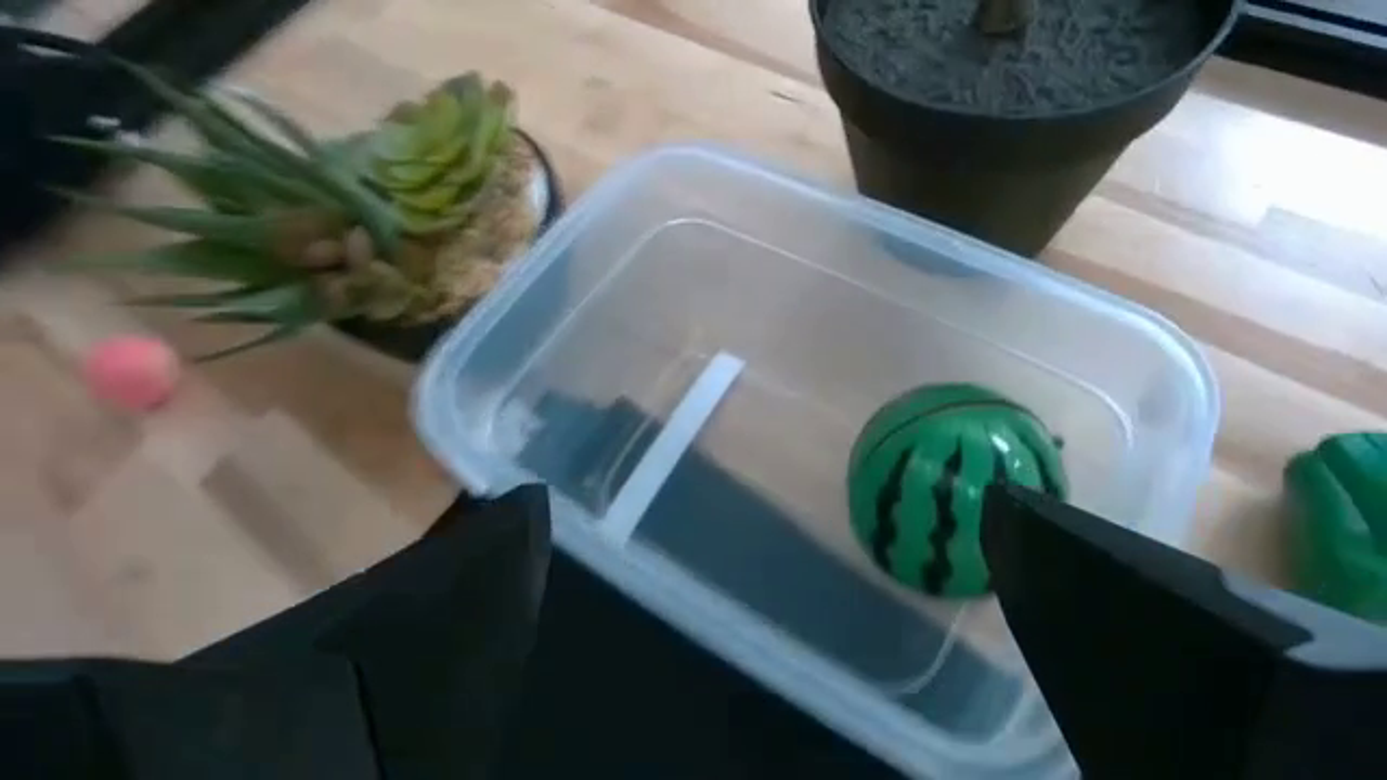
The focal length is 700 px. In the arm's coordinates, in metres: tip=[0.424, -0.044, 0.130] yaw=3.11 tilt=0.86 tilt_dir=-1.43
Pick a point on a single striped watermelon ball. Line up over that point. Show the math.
Single striped watermelon ball: at (952, 488)
Where the gripper would land: (825, 637)
Gap right in the image ≈ 0.038 m
Gap up in the image ≈ 0.027 m
Image right, in the arm's axes = (cos(yaw), sin(yaw)) = (cos(3.11), sin(3.11)) = (-1.000, 0.032)
Image up, in the arm's axes = (-sin(yaw), cos(yaw)) = (-0.032, -1.000)
Move = gap right × image right + gap up × image up = 0.038 × (-1.000, 0.032) + 0.027 × (-0.032, -1.000) = (-0.039, -0.026) m
New position = tip + move = (0.424, -0.044) + (-0.039, -0.026) = (0.385, -0.070) m
Length of the move = √((-0.039)² + (-0.026)²) = 0.047 m
Lined up before moving (within 0.02 m)? 0.047 ≥ 0.02, so no
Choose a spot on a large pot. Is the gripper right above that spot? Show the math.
Large pot: at (1008, 87)
Where the gripper would land: (825, 637)
Gap right in the image ≈ 0.071 m
Gap up in the image ≈ 0.146 m
Image right, in the arm's axes = (cos(yaw), sin(yaw)) = (cos(3.11), sin(3.11)) = (-1.000, 0.032)
Image up, in the arm's axes = (-sin(yaw), cos(yaw)) = (-0.032, -1.000)
Move = gap right × image right + gap up × image up = 0.071 × (-1.000, 0.032) + 0.146 × (-0.032, -1.000) = (-0.076, -0.144) m
New position = tip + move = (0.424, -0.044) + (-0.076, -0.144) = (0.348, -0.188) m
Length of the move = √((-0.076)² + (-0.144)²) = 0.163 m
Lined up (within 0.02 m)? 0.163 ≥ 0.02, so no
